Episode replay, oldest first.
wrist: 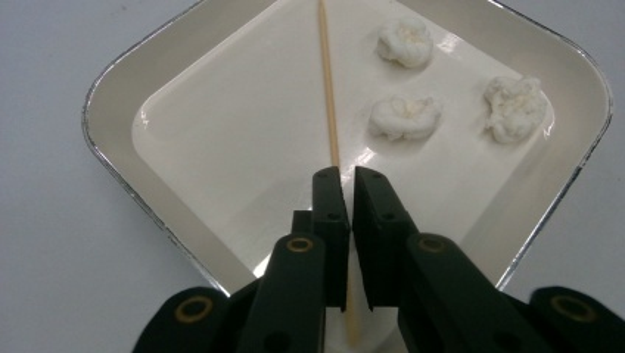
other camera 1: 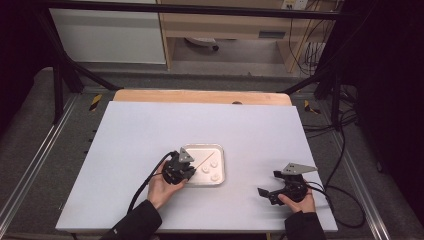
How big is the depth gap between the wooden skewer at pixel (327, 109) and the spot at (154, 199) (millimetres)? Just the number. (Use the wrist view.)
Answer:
23
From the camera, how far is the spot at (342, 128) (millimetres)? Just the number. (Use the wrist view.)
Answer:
126
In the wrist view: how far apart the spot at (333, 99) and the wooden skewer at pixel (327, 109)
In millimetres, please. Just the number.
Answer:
6
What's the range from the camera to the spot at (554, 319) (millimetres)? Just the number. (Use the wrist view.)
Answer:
51
